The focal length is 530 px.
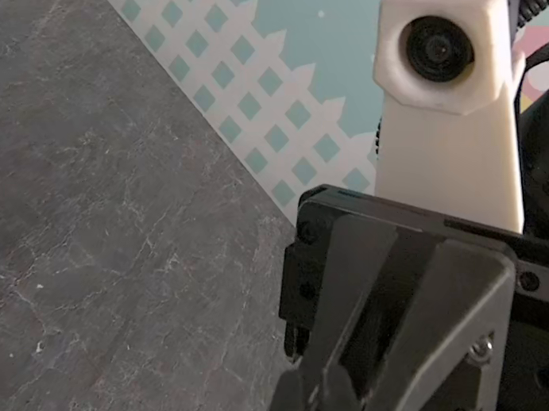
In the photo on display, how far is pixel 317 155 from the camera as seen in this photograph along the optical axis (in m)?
0.750

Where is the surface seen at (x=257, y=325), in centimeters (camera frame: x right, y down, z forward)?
(-1.6, 11.2, 59.0)

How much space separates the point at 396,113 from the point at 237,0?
62.6 centimetres

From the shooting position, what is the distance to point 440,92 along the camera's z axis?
0.484 ft

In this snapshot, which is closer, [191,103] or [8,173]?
[8,173]

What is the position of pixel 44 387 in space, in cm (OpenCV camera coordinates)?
(-16.1, 11.6, 41.7)

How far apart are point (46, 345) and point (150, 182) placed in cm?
21.1

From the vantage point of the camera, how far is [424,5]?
0.133 meters

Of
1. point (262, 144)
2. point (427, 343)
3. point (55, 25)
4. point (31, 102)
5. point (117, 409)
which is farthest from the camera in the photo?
point (262, 144)

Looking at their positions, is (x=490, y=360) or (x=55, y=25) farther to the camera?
(x=55, y=25)

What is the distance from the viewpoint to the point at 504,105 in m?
0.144

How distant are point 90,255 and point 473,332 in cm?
42.3

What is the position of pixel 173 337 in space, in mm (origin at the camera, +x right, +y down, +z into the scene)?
(-88, 106, 512)

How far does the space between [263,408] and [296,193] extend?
31.5cm

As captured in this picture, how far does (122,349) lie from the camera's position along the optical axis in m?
0.474

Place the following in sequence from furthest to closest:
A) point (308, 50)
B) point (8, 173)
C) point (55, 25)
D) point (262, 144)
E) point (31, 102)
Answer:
point (262, 144), point (308, 50), point (55, 25), point (31, 102), point (8, 173)

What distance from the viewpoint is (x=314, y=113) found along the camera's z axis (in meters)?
0.733

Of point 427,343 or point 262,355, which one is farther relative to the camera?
point 262,355

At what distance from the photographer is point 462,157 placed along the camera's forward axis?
159mm

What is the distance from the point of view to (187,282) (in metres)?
0.561

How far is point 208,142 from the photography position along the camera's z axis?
2.376 feet

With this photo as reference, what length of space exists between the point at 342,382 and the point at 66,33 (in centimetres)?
66.6

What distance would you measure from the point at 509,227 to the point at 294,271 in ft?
0.243
